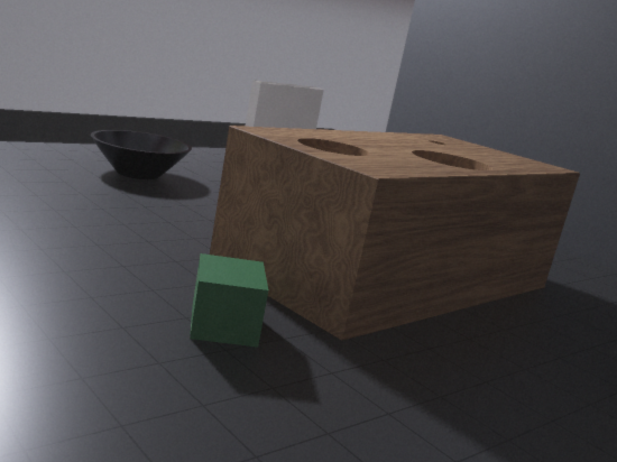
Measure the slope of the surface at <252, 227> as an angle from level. 90°
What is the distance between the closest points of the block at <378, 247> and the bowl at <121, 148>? 14.0cm
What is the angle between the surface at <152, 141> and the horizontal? 52°
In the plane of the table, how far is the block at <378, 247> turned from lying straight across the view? 45°
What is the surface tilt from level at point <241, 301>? 90°
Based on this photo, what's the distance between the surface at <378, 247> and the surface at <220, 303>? 7.8cm
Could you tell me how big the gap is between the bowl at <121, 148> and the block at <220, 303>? 21.2cm
